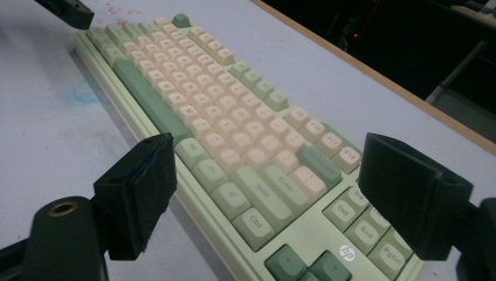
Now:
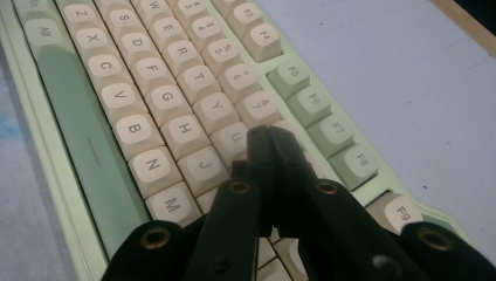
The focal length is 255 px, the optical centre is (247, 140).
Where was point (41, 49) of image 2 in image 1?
[115, 59]
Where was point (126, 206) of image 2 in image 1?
[168, 111]
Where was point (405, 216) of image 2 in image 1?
[300, 114]
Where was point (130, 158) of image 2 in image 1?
[166, 97]
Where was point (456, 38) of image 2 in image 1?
[343, 66]
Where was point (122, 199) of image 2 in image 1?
[165, 109]
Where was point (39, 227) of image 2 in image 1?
[116, 136]
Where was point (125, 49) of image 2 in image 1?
[155, 59]
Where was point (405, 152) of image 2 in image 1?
[314, 114]
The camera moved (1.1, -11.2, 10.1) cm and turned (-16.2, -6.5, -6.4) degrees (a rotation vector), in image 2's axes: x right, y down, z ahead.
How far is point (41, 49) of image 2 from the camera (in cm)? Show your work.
In image 1: (115, 59)
Lens distortion: small
With the camera's turn undone = (115, 59) rotated by (16.2, 6.5, 6.4) degrees = (148, -39)
Disparity in x = 148 - 41 = 107 px
Pixels from centre = 148 - 247 = -99 px
Depth = (focal length × move right - pixels from centre × move ahead) / disparity = (255 × 1.1 - (-99) × 10.1) / 107 = (280.5 - (-999.9)) / 107 = 1280.4 / 107 = 12.0 cm
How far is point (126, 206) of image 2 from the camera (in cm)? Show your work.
In image 1: (168, 111)
Lens distortion: small
With the camera's turn undone = (168, 111) rotated by (16.2, 6.5, 6.4) degrees = (202, 28)
Disparity in y = 28 - 206 = -178 px
Pixels from centre = 28 - 140 = -112 px
Depth = (focal length × move down - pixels from centre × move ahead) / disparity = (255 × (-11.2) - (-112) × 10.1) / (-178) = (-2856 - (-1131.2)) / (-178) = -1724.8 / (-178) = 9.7 cm
